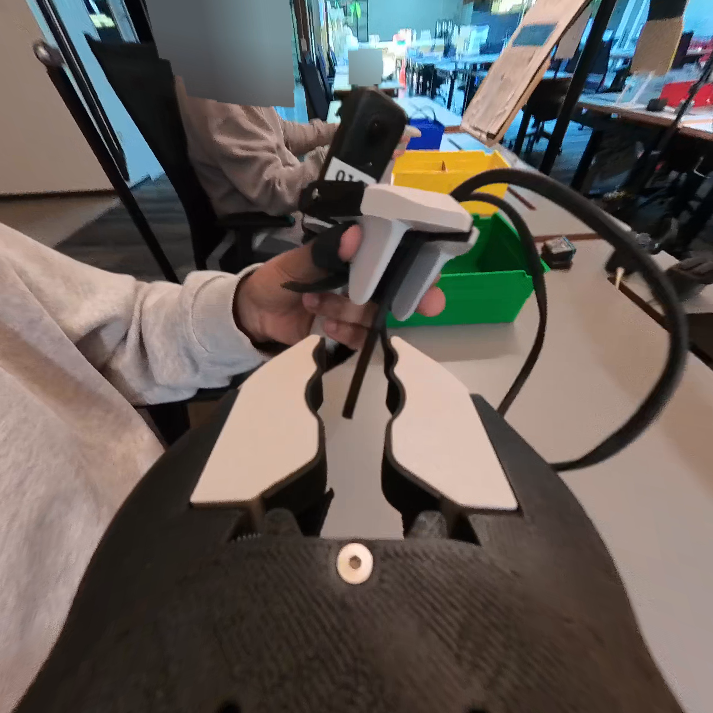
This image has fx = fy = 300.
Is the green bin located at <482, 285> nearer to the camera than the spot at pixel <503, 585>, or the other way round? The spot at pixel <503, 585>.
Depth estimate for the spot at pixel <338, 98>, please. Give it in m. 2.413m.
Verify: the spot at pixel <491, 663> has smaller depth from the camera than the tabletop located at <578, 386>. Yes.
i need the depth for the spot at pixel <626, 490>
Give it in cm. 30.8cm.
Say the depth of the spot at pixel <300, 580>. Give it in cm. 4.8cm.
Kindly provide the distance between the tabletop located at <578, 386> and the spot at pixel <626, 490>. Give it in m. 0.138m.
